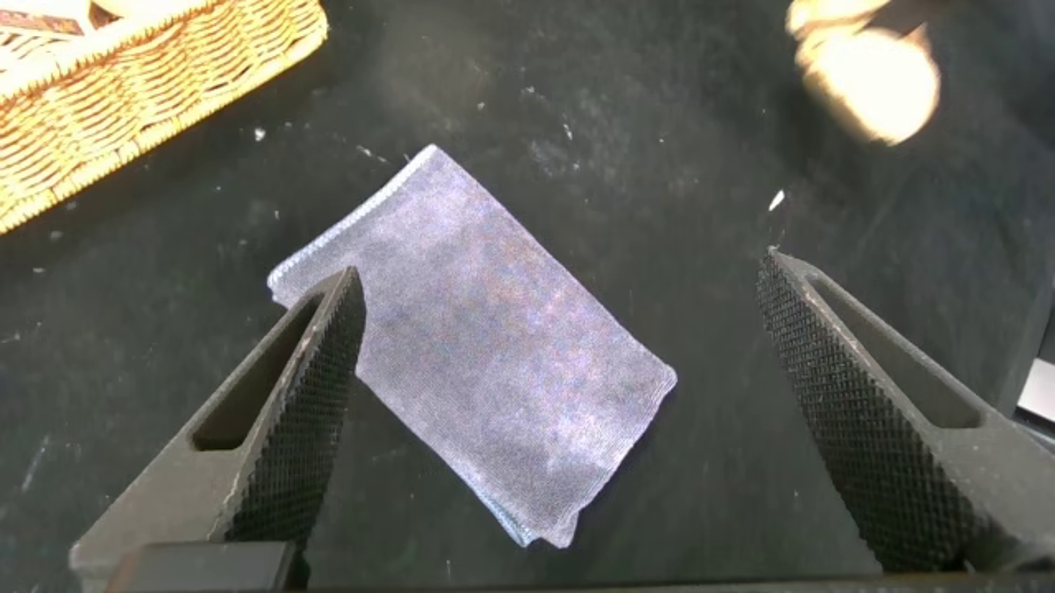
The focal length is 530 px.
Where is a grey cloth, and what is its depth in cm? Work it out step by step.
Location: (503, 364)
Edges: (353, 213), (612, 473)
Size in the image = √((612 - 353)² + (473 - 213)²) = 367 px
True size ≈ 17.9 cm
Distance = focal length × true size / size in the image = 530 × 17.9 / 367 = 25.9 cm
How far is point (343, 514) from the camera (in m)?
0.228
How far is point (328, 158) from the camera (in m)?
0.281
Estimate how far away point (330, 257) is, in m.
0.257
